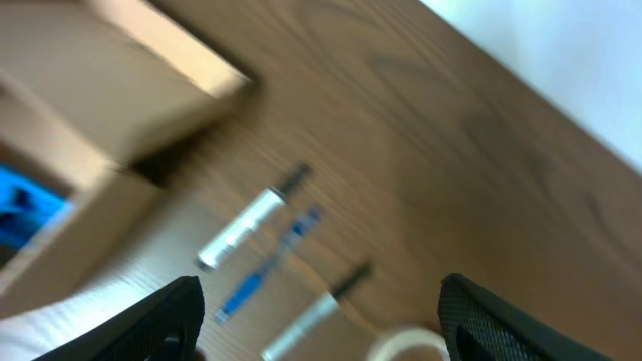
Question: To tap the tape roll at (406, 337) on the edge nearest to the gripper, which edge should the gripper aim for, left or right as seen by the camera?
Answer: left

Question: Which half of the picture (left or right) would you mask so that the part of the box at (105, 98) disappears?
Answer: left

